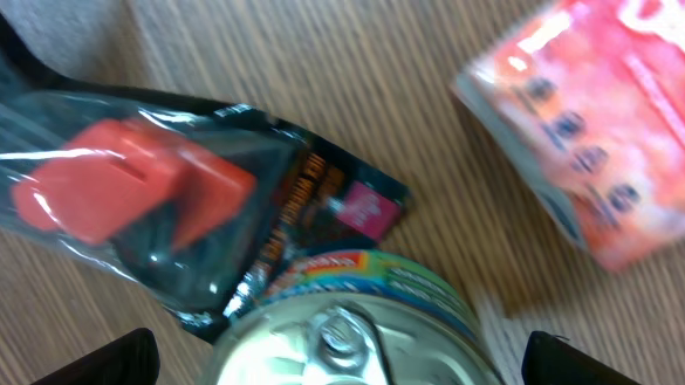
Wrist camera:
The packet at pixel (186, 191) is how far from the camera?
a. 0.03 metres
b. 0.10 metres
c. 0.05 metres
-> b. 0.10 metres
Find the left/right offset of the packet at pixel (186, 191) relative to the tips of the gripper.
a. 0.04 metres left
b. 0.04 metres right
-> a. 0.04 metres left
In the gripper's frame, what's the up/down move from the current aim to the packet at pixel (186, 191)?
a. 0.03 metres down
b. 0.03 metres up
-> b. 0.03 metres up
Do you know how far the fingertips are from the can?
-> 0.02 metres
